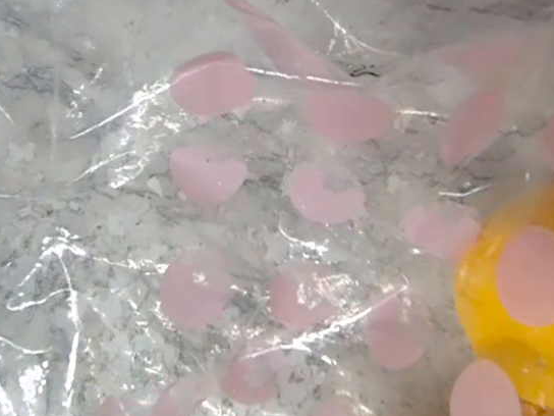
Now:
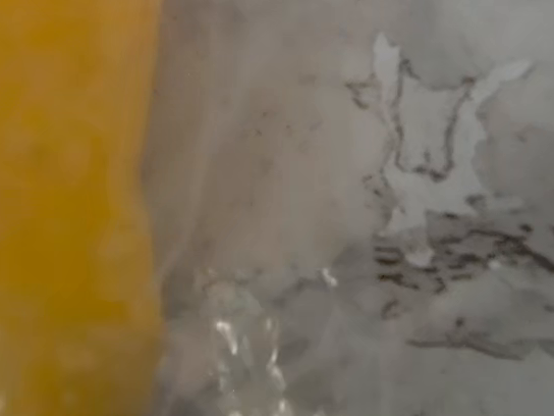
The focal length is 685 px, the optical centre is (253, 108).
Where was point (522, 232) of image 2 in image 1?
out of view
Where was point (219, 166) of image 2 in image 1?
out of view
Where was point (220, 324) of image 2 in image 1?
out of view
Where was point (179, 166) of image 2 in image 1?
out of view
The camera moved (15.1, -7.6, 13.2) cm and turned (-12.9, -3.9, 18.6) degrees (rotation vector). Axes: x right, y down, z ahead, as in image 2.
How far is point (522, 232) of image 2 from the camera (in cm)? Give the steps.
Match in image 1: out of view, so can't triangulate
Depth by eye ~ 9.5 cm
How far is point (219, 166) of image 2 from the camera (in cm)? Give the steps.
Match in image 1: out of view, so can't triangulate
Depth by eye ~ 11.0 cm
